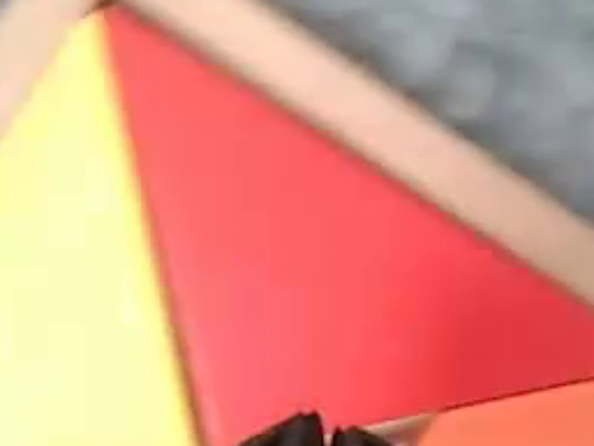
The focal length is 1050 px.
Distance of the yellow triangle at pixel (12, 333) from camera < 31 cm?
Answer: yep
Tell me the distance from the viewpoint to the surface at (431, 394). Roughly is fine.
Answer: about 16 cm
The surface at (116, 35) — depth? Roughly is fine.
Answer: about 16 cm
From where this photo was taken, how far away is the surface at (357, 176)? Roughly is fine.
Answer: about 16 cm
Where along the depth axis is the surface at (153, 343), counting from the camera? Roughly is fine.
Answer: about 16 cm
Tell me the distance from the viewpoint to the surface at (539, 153). Roughly is fine.
Answer: about 16 cm
